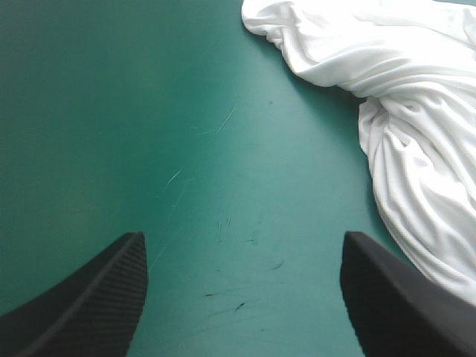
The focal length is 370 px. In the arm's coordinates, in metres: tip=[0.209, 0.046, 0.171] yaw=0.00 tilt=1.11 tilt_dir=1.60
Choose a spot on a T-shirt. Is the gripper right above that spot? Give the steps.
T-shirt: at (416, 97)
Going straight down, the gripper lands at: (247, 347)
Offset right in the picture ≈ 0.123 m
Offset up in the picture ≈ 0.155 m
Picture right, in the arm's axes = (cos(yaw), sin(yaw)) = (cos(0.00), sin(0.00)) = (1.000, 0.000)
Picture up, in the arm's axes = (-sin(yaw), cos(yaw)) = (0.000, 1.000)
Move = offset right × picture right + offset up × picture up = 0.123 × (1.000, 0.000) + 0.155 × (0.000, 1.000) = (0.123, 0.155) m
Goal = tip + move = (0.209, 0.046) + (0.123, 0.155) = (0.332, 0.201) m
Distance to move = √(0.123² + 0.155²) = 0.198 m
Lined up (within 0.02 m)? 0.198 ≥ 0.02, so no
